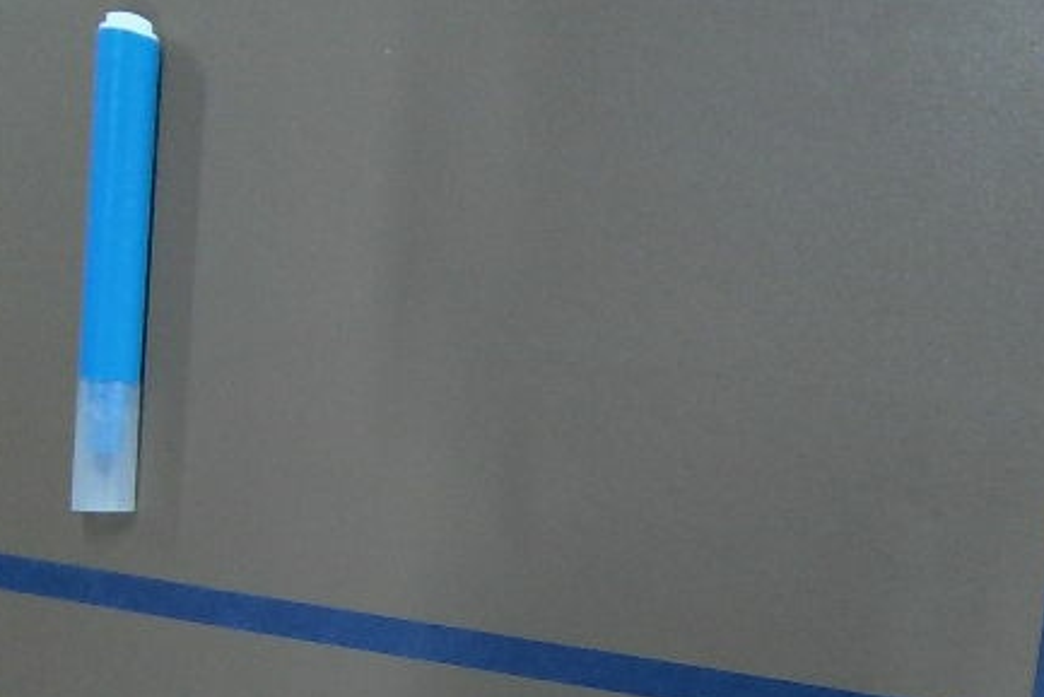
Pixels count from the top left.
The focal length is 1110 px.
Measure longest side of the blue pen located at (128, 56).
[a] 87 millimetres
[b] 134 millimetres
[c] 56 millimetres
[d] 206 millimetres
[b] 134 millimetres

